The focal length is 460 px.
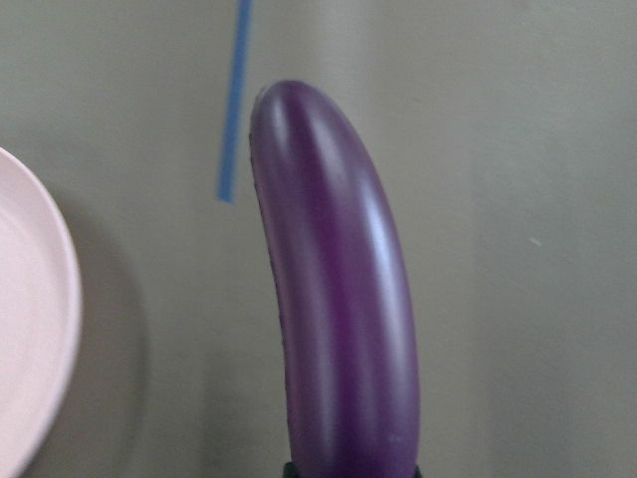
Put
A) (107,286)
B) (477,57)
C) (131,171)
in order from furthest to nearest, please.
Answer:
1. (477,57)
2. (131,171)
3. (107,286)

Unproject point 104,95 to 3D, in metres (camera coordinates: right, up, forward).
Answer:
(-0.140, 0.096, 0.301)

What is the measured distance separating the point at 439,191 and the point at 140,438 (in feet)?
0.728

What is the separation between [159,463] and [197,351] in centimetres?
5.8

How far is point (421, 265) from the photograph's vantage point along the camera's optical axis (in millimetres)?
278

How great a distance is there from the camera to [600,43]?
33.7 cm

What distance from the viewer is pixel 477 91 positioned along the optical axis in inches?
12.53

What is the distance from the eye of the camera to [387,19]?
33.4 cm

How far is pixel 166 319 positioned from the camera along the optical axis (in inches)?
10.21

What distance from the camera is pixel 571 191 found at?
298 mm

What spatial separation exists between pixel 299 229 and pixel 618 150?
0.300m

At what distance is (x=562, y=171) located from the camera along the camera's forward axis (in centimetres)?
30.2

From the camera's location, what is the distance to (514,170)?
0.986 feet

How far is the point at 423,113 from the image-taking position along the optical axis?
1.019 feet

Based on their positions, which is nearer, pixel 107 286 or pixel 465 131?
pixel 107 286

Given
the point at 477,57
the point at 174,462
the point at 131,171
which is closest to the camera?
the point at 174,462

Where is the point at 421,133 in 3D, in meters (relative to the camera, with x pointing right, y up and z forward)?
(0.068, 0.071, 0.305)

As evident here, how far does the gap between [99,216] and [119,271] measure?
37mm

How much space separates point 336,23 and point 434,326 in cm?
22.1

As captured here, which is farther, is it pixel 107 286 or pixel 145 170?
pixel 145 170

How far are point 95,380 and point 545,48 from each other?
365mm

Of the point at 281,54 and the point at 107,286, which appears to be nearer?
the point at 107,286

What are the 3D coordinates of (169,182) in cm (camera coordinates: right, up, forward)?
(-9.2, 3.6, 28.4)
